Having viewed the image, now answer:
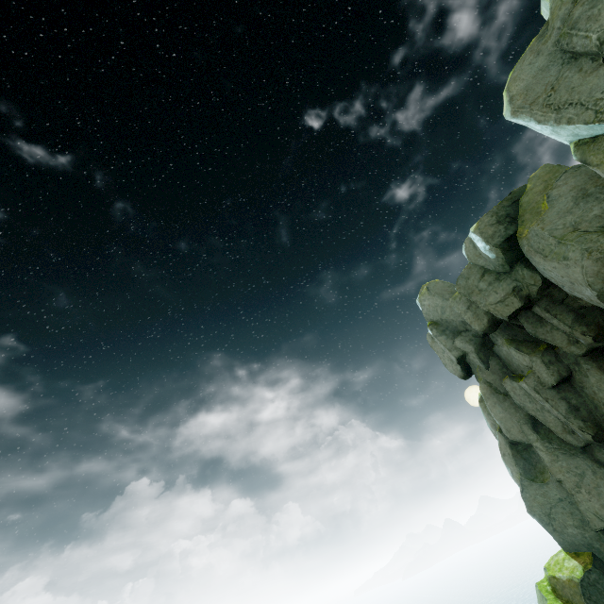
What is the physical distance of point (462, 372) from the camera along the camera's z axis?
16578 mm

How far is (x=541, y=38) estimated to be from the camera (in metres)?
7.75

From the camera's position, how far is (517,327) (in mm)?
13227

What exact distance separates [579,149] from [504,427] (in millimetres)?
12236

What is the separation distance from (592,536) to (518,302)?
31.8 ft

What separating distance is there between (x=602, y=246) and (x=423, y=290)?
1126 centimetres

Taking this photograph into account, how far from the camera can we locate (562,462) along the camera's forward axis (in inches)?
480

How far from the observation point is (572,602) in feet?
37.1

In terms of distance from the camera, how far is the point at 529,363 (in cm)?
1259

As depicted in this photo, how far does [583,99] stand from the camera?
6.73 m

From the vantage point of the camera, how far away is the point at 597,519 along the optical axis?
37.0 feet

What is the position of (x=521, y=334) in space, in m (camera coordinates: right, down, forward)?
(9.58, 1.42, 13.18)

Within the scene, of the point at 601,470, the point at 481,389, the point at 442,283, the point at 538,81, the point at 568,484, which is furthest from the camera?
the point at 442,283

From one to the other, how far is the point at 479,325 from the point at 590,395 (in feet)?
14.6

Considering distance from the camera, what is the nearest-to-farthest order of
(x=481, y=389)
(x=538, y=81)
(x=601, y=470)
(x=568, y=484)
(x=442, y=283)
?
1. (x=538, y=81)
2. (x=601, y=470)
3. (x=568, y=484)
4. (x=481, y=389)
5. (x=442, y=283)

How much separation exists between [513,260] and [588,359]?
4.49 meters

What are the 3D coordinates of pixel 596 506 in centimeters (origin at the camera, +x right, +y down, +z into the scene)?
(1100, 762, 1127)

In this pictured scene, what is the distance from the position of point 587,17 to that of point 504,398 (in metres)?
13.8

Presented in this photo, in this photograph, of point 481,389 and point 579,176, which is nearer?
point 579,176

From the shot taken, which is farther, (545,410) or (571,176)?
(545,410)

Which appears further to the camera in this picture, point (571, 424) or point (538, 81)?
point (571, 424)

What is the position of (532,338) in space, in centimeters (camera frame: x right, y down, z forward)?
(980, 154, 1283)

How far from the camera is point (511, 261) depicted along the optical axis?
36.6 feet
